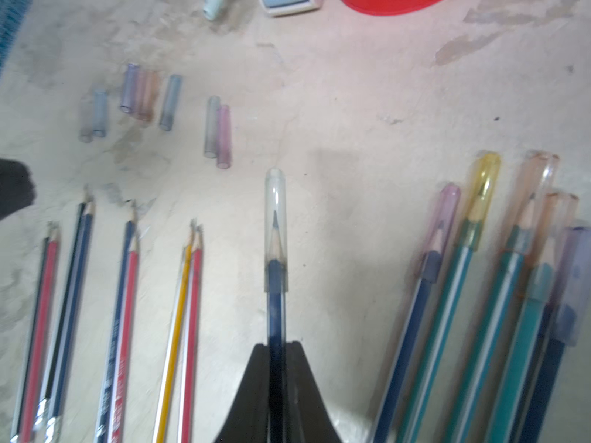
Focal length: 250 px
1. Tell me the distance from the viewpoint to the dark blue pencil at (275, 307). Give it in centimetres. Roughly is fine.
10 cm
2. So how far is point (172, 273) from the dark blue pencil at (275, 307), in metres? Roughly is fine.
0.11 m
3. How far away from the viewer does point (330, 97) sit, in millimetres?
171 mm
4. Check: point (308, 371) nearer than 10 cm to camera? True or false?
true
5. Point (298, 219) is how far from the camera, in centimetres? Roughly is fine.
16 cm
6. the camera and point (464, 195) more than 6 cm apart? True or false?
true
